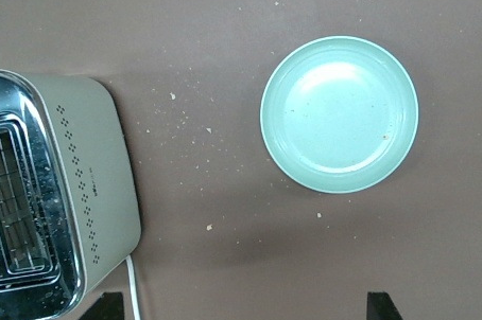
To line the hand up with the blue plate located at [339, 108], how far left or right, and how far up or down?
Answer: 9.6 centimetres to the right; 7.7 centimetres up
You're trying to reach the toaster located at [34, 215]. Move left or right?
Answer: left
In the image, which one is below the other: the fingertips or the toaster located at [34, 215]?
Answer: the fingertips
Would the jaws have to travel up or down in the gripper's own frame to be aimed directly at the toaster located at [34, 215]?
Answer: down
